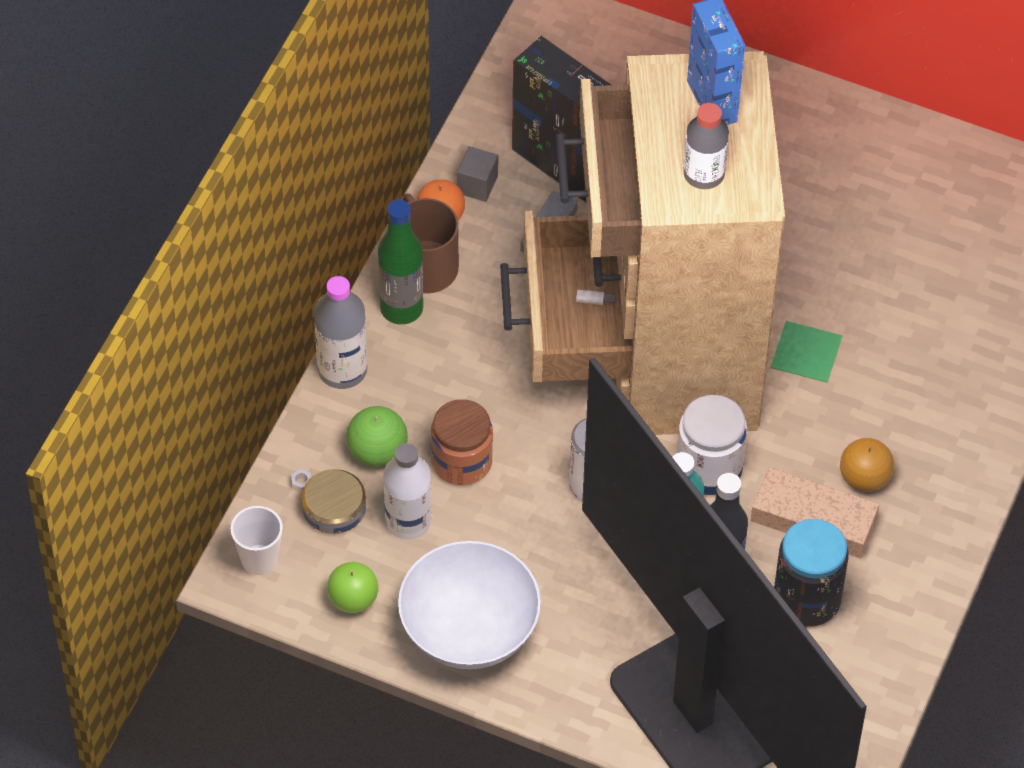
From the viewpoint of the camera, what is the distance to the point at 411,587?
191.09 inches

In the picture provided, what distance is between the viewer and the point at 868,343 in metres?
5.131

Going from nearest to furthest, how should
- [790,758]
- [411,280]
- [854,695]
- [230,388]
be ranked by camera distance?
[854,695], [790,758], [411,280], [230,388]

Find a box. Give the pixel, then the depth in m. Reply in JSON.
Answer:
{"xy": [813, 502], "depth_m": 4.946}

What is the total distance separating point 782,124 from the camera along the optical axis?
5337 millimetres

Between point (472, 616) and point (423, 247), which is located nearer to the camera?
point (472, 616)

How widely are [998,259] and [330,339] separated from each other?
3.141 ft

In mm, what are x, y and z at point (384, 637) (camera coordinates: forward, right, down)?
(4869, -167, 331)

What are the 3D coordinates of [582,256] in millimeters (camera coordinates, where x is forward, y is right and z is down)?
(5070, 96, -173)

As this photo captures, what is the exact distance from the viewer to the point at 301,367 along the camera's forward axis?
573.2 centimetres

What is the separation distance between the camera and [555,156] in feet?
17.160

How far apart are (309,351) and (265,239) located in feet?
1.482

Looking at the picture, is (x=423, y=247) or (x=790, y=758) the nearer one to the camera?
(x=790, y=758)

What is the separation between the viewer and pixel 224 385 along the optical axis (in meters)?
5.382

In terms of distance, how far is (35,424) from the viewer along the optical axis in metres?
5.787

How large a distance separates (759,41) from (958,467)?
0.753 metres

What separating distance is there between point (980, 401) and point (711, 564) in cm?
71.4

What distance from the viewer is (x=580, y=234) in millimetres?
5055
